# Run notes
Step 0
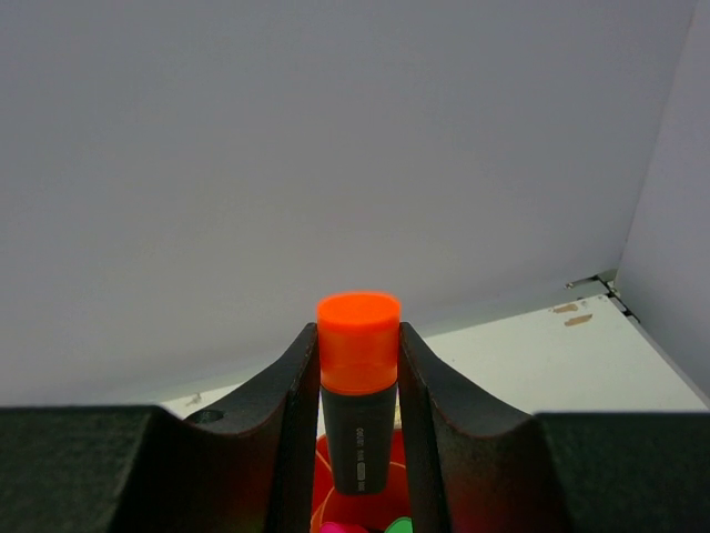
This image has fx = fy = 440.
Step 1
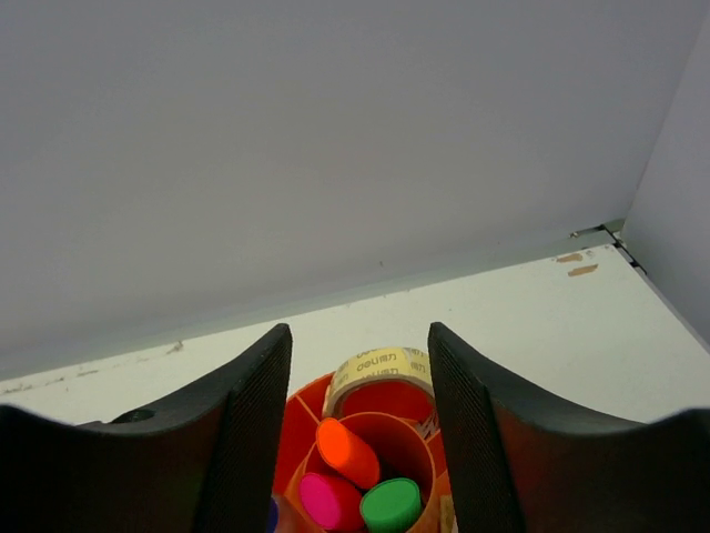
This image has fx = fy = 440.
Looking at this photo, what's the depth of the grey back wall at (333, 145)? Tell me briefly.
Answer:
13.7 in or so.
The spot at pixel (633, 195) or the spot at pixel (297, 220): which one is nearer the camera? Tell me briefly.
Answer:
The spot at pixel (297, 220), it seems.
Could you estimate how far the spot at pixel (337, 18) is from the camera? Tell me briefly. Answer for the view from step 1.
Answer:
Looks like 11.1 in.
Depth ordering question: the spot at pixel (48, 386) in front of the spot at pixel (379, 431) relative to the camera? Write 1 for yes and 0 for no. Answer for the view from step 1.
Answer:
0
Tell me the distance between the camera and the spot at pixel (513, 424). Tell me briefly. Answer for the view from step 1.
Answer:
2.8 in from the camera.
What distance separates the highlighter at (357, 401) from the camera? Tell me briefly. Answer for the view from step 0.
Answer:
The camera is 5.5 in from the highlighter at (357, 401).
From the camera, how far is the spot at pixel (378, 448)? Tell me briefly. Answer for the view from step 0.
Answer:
6.0 in, roughly.
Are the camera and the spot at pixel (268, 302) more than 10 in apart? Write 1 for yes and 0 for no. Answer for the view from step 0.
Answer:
1
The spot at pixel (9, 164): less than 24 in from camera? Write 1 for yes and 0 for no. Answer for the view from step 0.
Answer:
1
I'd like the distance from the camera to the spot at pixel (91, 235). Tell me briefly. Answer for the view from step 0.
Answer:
The spot at pixel (91, 235) sits about 13.9 in away.
